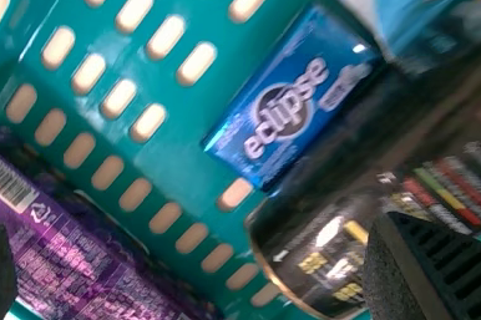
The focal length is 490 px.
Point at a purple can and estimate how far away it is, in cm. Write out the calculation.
Position in the image: (89, 280)
Endpoints: (33, 309), (104, 216)
Size in pixels = √((104 − 33)² + (309 − 216)²) = 117 px
True size ≈ 5.1 cm
Distance from the camera = focal length × true size ÷ size in pixels = 490 × 5.1 ÷ 117 = 21.4 cm
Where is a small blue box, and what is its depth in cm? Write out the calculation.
Position in the image: (288, 102)
Endpoints: (237, 170), (348, 28)
Size in pixels = √((348 − 237)² + (170 − 28)²) = 180 px
True size ≈ 7.5 cm
Distance from the camera = focal length × true size ÷ size in pixels = 490 × 7.5 ÷ 180 = 20.4 cm
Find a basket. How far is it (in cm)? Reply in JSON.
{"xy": [102, 21], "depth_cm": 21.7}
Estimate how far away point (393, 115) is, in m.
0.17
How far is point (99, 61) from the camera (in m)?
0.22
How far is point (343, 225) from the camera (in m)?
0.18
